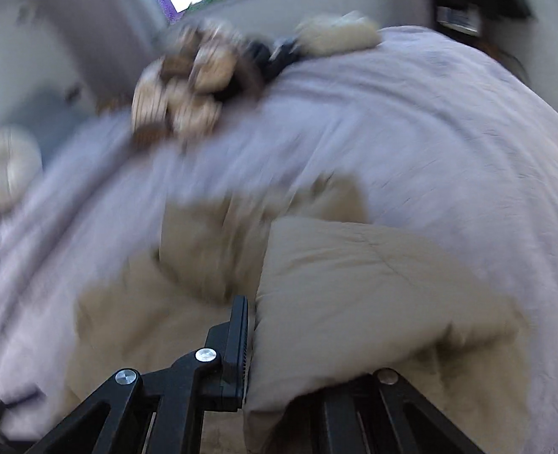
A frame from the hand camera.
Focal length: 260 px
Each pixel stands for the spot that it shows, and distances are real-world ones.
The vector from point (240, 226) to point (89, 128) has a length of 1.243 m.
Checking point (240, 226) against point (239, 330), the farther from the camera turns out to be point (240, 226).
In the real scene, point (175, 159) and point (120, 158) are separated by 0.192 m, point to point.
The distance from the camera to point (84, 250) comes out to 0.447 m.
Measured from the camera, point (120, 158) is 0.578 m away.
Along the camera's viewing axis, point (73, 173) is 0.668 m out.
